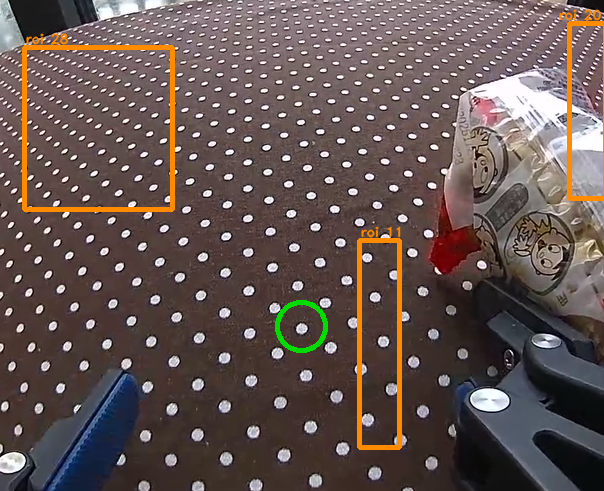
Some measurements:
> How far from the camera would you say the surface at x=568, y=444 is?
2.5 in.
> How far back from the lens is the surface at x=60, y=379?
6.1 in.
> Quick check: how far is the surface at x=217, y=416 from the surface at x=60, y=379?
2.8 in.
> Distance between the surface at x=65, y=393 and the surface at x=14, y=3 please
20.2 in.
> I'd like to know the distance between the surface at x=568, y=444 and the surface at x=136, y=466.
5.4 in.
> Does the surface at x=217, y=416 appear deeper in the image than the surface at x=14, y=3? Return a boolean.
False
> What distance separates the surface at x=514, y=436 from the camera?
2.7 in.
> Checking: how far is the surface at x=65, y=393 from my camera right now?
6.0 in.
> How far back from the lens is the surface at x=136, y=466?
5.3 in.
